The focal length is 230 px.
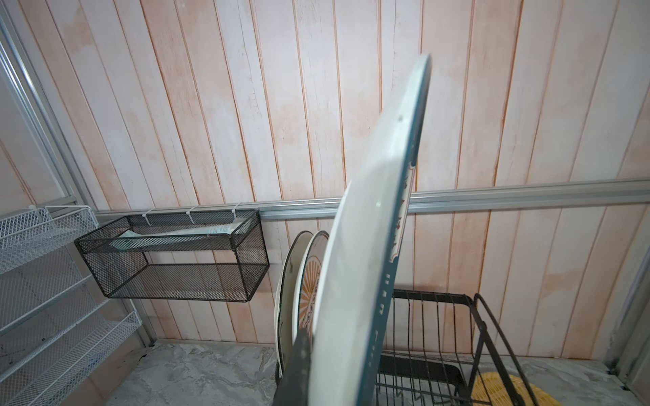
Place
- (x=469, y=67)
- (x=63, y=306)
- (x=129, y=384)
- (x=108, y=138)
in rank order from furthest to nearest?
1. (x=129, y=384)
2. (x=108, y=138)
3. (x=63, y=306)
4. (x=469, y=67)

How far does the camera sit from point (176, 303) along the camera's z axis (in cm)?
66.4

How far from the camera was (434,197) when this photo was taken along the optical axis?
16.35 inches

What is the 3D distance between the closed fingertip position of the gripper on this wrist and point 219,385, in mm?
39

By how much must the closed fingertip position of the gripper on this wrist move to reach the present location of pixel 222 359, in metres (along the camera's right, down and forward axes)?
(-0.254, 0.320, 0.510)

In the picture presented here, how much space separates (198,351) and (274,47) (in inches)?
28.82

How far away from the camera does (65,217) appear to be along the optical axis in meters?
0.424

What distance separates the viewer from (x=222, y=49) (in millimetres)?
429

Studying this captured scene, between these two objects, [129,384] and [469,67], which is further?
[129,384]

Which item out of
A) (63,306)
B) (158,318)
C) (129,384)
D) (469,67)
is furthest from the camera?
(158,318)

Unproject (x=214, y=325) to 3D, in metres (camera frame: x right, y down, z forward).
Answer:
(-0.305, 0.317, 0.667)

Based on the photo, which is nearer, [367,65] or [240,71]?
[367,65]

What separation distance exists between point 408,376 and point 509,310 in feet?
2.015

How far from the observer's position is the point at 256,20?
1.332 ft

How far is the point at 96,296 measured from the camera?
0.479 meters

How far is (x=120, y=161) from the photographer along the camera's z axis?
1.736 feet

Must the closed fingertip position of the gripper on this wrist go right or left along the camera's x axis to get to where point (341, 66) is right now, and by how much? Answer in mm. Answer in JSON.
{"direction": "right", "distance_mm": 43}

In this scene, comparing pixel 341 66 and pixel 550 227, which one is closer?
pixel 341 66

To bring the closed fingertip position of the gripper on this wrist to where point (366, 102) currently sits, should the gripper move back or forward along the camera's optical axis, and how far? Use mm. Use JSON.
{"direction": "forward", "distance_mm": 329}

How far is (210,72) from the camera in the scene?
445 millimetres

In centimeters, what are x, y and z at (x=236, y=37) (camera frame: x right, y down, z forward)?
(-15.1, -29.6, 41.9)

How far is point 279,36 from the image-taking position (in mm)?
409

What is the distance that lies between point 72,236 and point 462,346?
0.879 meters

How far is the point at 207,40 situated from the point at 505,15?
50.2cm

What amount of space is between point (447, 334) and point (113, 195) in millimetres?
879

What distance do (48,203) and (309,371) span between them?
0.731 metres

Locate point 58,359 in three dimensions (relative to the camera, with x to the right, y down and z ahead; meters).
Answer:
(-0.493, 0.265, 0.429)
